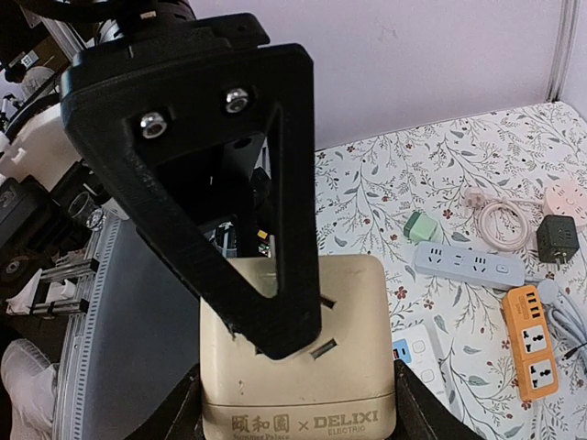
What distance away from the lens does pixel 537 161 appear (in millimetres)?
481

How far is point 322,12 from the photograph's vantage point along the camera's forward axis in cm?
47.6

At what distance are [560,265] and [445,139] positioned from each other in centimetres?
33.8

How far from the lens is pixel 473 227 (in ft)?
1.504

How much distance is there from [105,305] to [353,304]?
0.703 meters

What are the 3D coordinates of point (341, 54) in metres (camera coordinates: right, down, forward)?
(0.091, -0.318, 0.547)

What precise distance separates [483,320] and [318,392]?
41.3 cm

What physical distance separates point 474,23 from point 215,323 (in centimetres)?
69.1

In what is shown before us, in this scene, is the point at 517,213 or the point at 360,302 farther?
the point at 517,213

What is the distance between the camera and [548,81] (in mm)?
555

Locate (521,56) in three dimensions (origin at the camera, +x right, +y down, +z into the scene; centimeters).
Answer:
(51.6, -36.9, 51.5)

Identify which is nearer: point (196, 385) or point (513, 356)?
point (196, 385)

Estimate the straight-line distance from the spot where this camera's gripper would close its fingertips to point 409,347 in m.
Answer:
0.331

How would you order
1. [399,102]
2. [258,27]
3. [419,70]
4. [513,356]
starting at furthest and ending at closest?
[399,102], [419,70], [513,356], [258,27]

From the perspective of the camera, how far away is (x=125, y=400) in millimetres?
459

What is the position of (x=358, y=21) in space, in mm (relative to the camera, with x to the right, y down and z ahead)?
(117, -363, 491)

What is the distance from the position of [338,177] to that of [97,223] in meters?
0.677

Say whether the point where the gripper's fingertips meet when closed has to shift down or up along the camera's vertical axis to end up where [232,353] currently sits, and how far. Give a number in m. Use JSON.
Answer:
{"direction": "up", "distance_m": 0.017}

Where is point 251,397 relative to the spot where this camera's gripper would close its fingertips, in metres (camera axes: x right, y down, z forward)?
(-0.013, -0.006, -0.021)

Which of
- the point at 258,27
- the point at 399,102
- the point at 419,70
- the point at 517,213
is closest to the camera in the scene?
the point at 258,27

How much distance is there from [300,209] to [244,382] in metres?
0.048

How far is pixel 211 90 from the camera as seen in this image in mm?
69

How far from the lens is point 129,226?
723mm

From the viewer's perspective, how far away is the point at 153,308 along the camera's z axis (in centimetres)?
55.9

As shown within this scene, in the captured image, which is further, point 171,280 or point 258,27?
point 171,280

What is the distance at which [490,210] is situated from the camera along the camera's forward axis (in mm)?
452

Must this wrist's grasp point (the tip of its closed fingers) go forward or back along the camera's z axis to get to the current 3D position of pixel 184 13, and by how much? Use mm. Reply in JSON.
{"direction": "forward", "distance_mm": 23}
